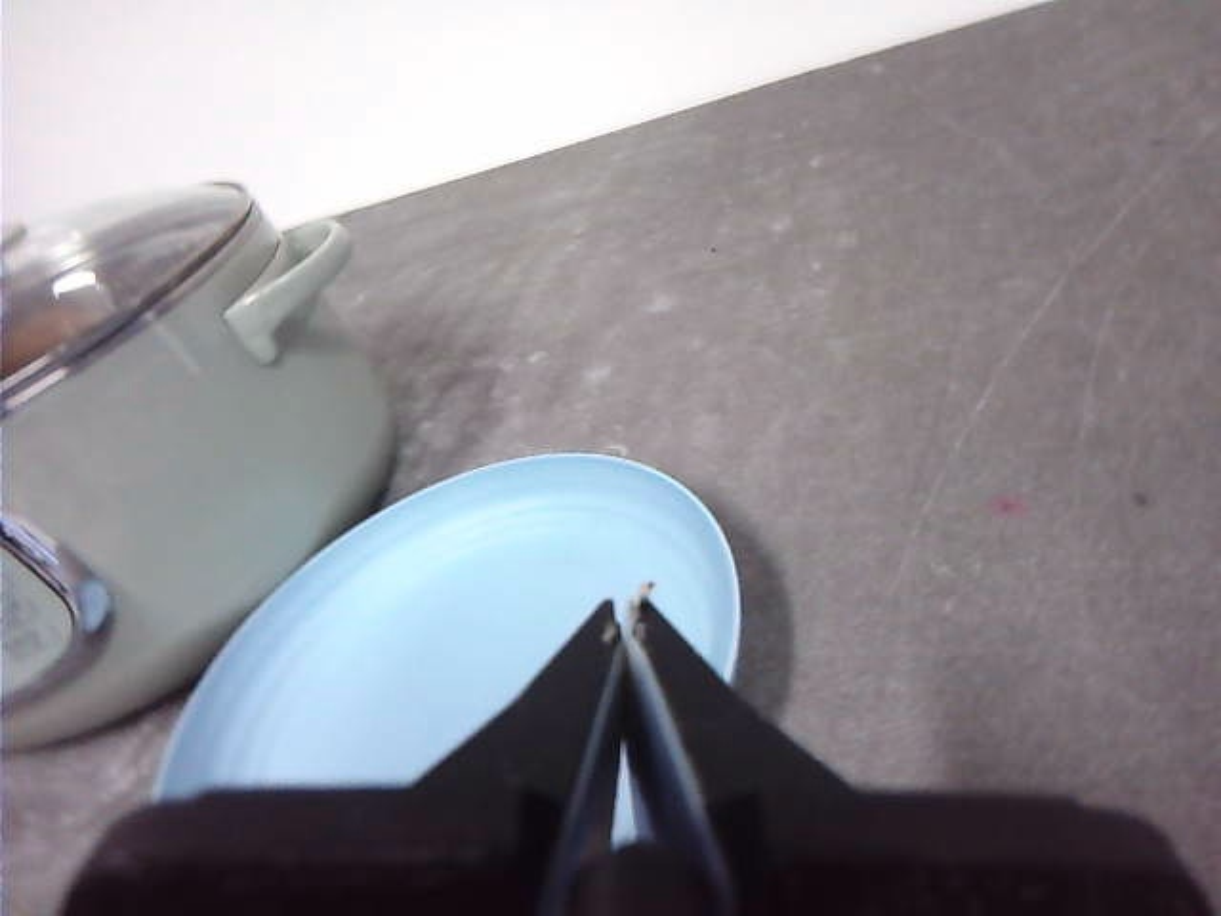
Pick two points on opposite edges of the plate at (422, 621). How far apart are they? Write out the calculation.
Real size ≈ 19.7 cm
Edges: (183, 711), (722, 535)
Size in the image = √((722 − 183)² + (711 − 535)²) = 567 px
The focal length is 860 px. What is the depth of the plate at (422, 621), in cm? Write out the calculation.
Distance from the camera = focal length × real size ÷ size in the image = 860 × 19.7 ÷ 567 = 29.9 cm
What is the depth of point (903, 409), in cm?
33.0
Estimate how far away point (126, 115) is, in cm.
85.2
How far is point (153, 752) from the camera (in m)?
0.33
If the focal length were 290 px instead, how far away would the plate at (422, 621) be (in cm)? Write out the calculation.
Distance from the camera = focal length × real size ÷ size in the image = 290 × 19.7 ÷ 567 = 10.1 cm
